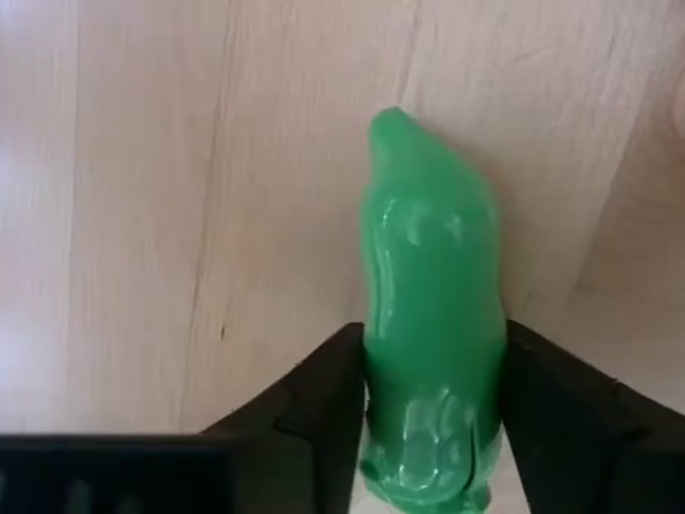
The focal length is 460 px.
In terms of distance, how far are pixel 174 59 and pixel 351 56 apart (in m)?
0.045

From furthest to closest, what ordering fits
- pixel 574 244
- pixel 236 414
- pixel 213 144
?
pixel 213 144 → pixel 574 244 → pixel 236 414

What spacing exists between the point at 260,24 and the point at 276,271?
2.21 inches

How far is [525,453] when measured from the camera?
7.3cm

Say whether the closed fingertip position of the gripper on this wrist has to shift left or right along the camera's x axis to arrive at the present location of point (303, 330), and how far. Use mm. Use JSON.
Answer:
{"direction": "left", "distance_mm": 28}

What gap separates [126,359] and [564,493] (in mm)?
126

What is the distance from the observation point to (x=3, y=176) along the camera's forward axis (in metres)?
0.146

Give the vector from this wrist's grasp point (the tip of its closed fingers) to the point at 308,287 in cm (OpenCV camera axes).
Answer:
(-2.6, -1.3, 0.4)

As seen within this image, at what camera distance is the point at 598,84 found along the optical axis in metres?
0.080

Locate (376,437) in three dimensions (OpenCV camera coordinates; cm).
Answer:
(0.7, 3.5, 8.9)

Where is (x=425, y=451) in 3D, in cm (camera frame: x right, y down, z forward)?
(1.6, 3.6, 8.5)

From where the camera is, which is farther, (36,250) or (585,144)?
(36,250)

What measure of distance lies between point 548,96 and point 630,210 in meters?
0.026

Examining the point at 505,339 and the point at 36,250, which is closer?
the point at 505,339

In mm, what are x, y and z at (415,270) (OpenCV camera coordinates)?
(13, 2, 83)

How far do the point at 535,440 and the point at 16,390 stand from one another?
0.176 meters

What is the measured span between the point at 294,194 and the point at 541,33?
0.060 meters

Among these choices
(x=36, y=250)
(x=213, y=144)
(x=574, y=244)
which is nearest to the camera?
(x=574, y=244)

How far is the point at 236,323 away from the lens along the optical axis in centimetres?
12.4

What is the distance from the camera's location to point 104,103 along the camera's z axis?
125 mm

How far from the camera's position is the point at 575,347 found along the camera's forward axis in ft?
0.299

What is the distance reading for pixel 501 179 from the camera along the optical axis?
3.54 inches

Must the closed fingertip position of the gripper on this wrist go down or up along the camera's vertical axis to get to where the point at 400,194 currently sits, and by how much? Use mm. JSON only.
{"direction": "up", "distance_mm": 31}

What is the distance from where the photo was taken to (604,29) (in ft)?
0.255

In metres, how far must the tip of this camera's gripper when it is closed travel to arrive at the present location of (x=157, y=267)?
0.074

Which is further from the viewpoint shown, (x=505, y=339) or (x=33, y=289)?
(x=33, y=289)

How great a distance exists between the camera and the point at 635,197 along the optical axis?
3.19 inches
